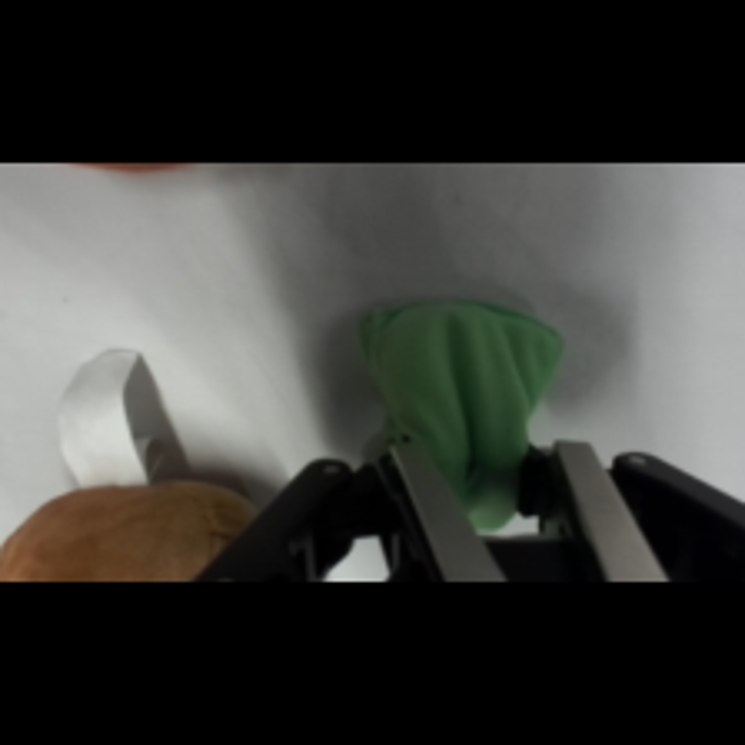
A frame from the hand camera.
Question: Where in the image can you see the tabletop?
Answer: 251,267

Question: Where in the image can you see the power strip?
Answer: I can't tell, because I don't see any power strip.

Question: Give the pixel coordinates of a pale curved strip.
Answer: 111,417

